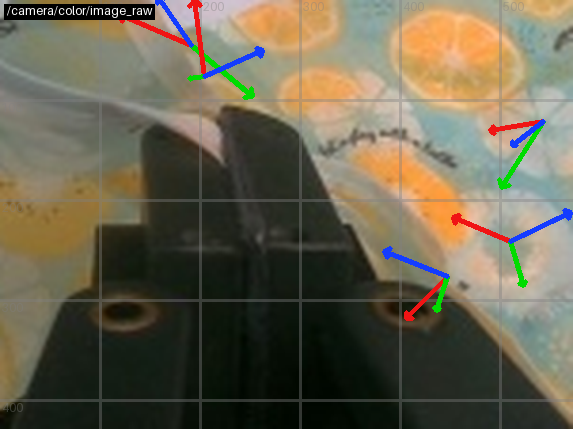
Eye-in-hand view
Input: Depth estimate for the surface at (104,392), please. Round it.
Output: 0.06 m
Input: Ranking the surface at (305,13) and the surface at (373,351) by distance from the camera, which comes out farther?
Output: The surface at (305,13)
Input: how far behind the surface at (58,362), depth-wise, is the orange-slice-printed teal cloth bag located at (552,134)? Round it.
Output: 0.25 m
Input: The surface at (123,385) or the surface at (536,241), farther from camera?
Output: The surface at (536,241)
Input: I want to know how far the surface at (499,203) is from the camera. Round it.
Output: 0.30 m
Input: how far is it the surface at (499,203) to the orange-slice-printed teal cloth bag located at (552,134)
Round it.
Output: 0.04 m
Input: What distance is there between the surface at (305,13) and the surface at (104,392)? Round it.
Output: 0.29 m
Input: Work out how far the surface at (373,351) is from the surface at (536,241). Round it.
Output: 0.23 m
